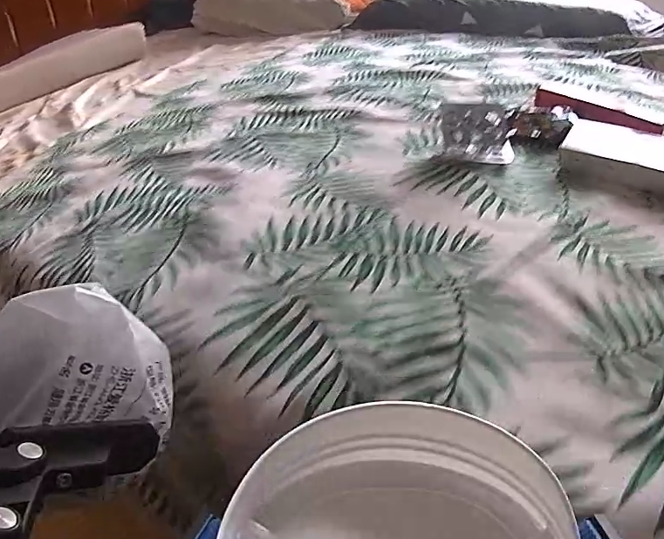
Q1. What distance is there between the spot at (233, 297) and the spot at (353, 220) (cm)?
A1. approx. 10.3 cm

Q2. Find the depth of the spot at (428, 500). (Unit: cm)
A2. approx. 12.1 cm

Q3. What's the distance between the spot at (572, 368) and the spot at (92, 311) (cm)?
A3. approx. 19.9 cm

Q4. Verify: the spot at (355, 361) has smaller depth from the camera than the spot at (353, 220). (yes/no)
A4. yes

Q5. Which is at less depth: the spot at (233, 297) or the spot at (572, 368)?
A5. the spot at (572, 368)

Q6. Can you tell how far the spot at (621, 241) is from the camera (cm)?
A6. approx. 31.3 cm

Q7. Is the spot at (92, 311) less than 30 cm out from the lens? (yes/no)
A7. yes

